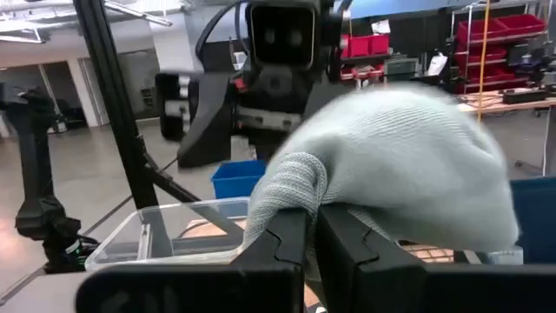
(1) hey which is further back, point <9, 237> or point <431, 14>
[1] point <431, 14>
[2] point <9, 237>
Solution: 1
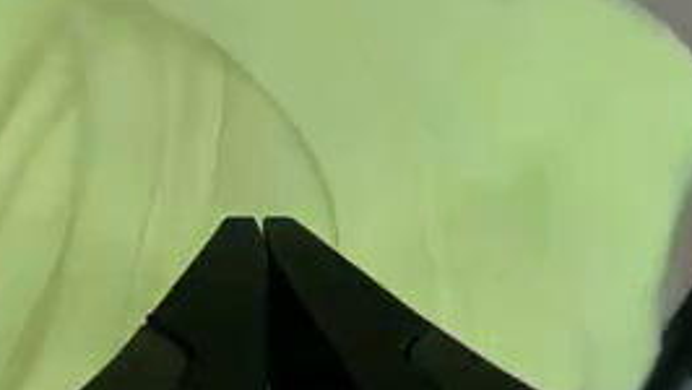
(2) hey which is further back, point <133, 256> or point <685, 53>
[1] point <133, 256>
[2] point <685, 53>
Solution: 2
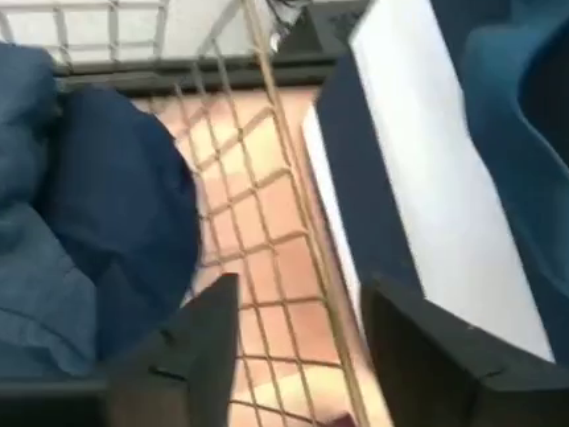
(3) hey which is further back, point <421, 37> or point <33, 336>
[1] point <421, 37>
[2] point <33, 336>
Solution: 1
